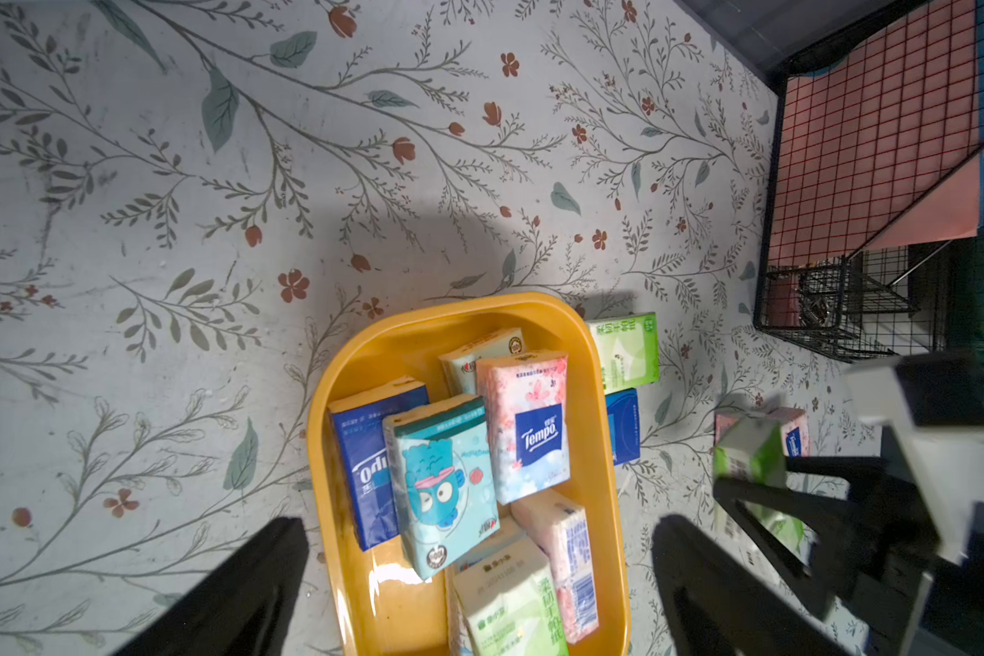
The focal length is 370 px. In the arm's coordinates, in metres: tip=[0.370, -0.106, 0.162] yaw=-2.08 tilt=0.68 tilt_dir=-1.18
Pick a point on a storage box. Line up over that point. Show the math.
Storage box: at (319, 429)
Going straight down, the gripper lands at: (385, 446)
Error right in the image ≈ -0.031 m
Error up in the image ≈ 0.014 m
Image right, in the arm's axes = (cos(yaw), sin(yaw)) = (cos(-2.08), sin(-2.08)) = (-0.487, -0.873)
Image up, in the arm's axes = (-sin(yaw), cos(yaw)) = (0.873, -0.487)
Move = error right × image right + error up × image up = -0.031 × (-0.487, -0.873) + 0.014 × (0.873, -0.487) = (0.027, 0.020) m
New position = tip + move = (0.370, -0.106) + (0.027, 0.020) = (0.397, -0.086) m
Distance to move = √(0.027² + 0.020²) = 0.034 m
Lined up to begin with (within 0.02 m)? 0.034 ≥ 0.02, so no
